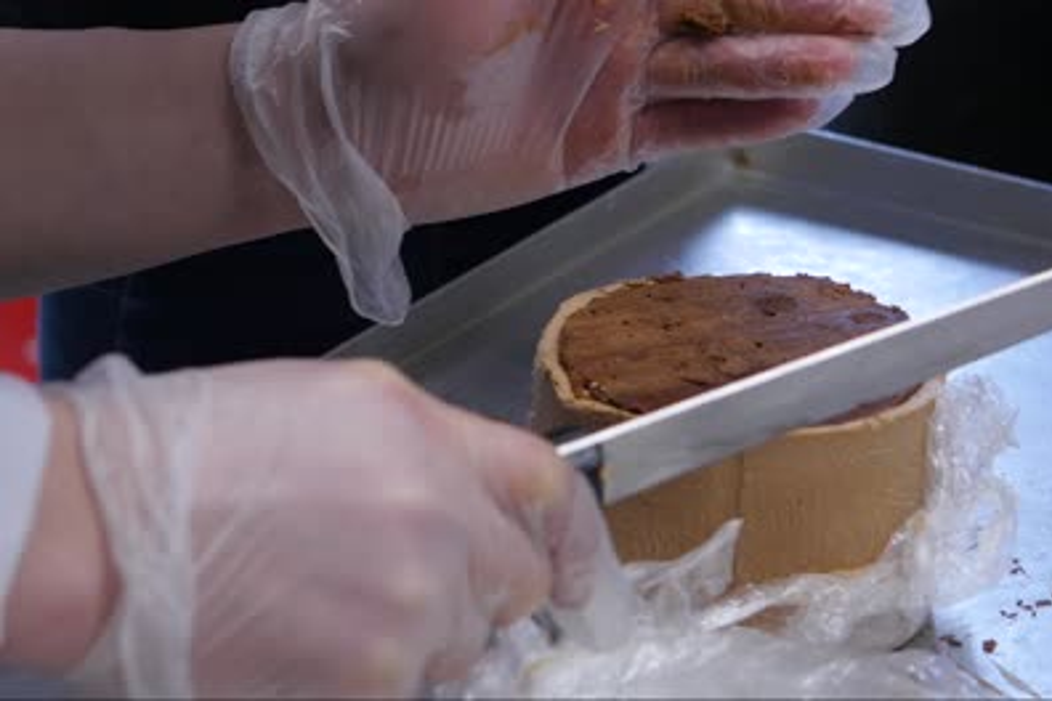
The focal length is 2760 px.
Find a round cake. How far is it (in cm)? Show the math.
Pixel: (766, 481)
Opposite edges: (553, 317), (909, 513)
Apparent size = √((909 − 553)² + (513 − 317)²) = 406 px
Real size ≈ 16.0 cm
Distance from the camera = focal length × real size ÷ apparent size = 2760 × 16.0 ÷ 406 = 108.8 cm
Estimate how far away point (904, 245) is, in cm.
141.2
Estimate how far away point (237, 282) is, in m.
1.433
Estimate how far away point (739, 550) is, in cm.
108.0
